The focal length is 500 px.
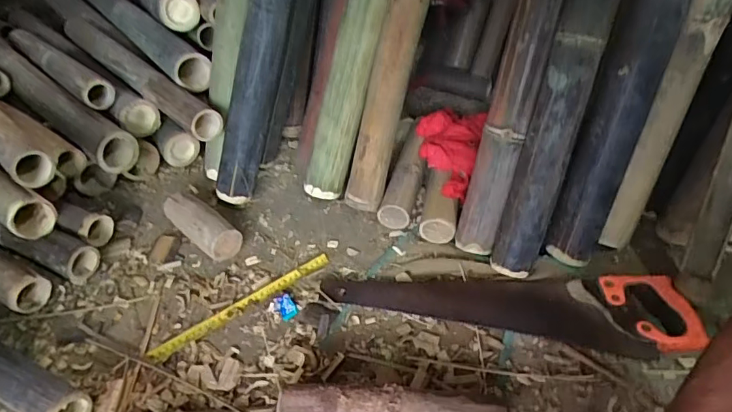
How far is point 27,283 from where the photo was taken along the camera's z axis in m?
0.719

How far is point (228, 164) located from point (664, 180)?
27.45 inches

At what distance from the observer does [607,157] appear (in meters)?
0.682

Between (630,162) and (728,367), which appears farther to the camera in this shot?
(630,162)

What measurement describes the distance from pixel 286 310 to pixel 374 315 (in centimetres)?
12.7

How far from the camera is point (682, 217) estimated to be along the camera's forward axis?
29.55 inches

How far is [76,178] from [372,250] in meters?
0.549

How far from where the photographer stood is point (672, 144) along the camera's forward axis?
72.2cm

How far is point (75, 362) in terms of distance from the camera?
2.218 ft

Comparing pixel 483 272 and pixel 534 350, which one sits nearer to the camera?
pixel 534 350

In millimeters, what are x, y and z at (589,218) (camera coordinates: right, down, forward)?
(319, 18, 721)

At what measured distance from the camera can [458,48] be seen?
3.676ft

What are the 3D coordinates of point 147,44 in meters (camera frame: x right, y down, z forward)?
(-0.433, -0.320, 1.000)

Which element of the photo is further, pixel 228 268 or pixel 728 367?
pixel 228 268

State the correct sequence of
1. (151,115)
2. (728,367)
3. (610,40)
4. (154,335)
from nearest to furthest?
(728,367) < (610,40) < (154,335) < (151,115)

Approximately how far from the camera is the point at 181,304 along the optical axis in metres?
0.746

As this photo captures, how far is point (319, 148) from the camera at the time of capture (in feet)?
2.789

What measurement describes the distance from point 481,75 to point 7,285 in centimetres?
94.5

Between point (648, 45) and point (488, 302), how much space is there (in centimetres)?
39.5

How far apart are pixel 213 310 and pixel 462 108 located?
68.3cm

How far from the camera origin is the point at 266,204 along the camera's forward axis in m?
0.906

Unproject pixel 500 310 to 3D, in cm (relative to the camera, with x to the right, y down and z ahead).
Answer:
(18.5, 14.4, 69.6)

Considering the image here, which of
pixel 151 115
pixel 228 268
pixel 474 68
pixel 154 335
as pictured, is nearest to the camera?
pixel 154 335
